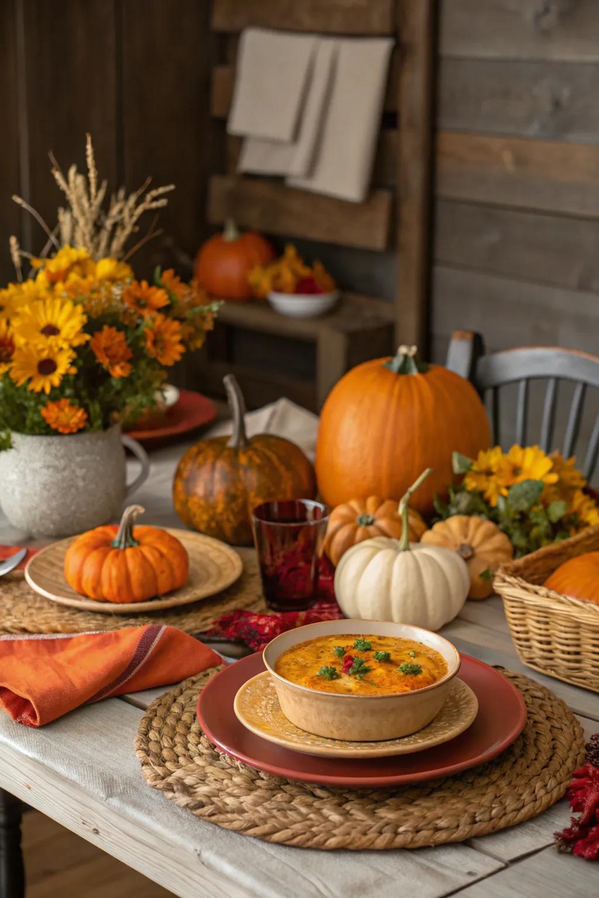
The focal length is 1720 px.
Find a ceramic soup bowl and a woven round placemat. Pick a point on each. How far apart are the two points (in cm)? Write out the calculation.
Ceramic soup bowl: pixel (360, 707), depth ≈ 142.5 cm
Woven round placemat: pixel (361, 808), depth ≈ 142.2 cm
Difference in the image plane ≈ 8.4 cm
Depth difference = 142.5 - 142.2 = 0.3 cm
Distance = √(difference in the image plane² + depth difference²) = √(8.4² + 0.3²) = 8.4 cm
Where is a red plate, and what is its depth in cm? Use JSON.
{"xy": [367, 772], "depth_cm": 144.7}
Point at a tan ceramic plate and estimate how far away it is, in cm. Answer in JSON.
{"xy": [296, 739], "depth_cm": 145.0}
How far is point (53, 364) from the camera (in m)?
2.007
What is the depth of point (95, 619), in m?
1.830
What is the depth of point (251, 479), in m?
2.103
